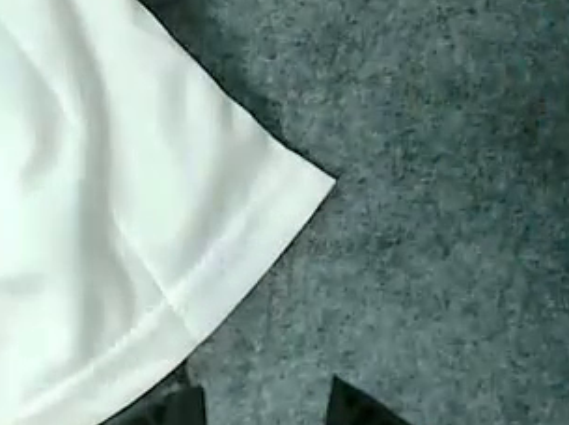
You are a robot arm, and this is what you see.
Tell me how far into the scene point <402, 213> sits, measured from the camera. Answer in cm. 26.0 cm.
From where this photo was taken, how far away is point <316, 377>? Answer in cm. 26.1 cm or so.
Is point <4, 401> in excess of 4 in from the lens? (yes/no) yes
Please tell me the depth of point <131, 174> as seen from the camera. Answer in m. Approximately 0.243 m.
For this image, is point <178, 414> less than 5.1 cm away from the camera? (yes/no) no
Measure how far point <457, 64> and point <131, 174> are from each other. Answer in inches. Approximately 4.1 in.
